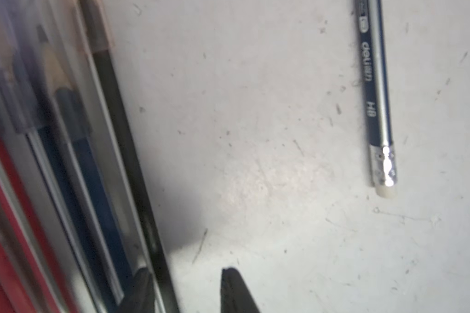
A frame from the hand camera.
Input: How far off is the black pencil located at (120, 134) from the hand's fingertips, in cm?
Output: Around 4.9 cm
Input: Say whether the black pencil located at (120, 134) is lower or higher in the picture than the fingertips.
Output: Higher
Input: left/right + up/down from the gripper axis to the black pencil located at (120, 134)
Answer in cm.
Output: Left 2.3 cm, up 3.7 cm
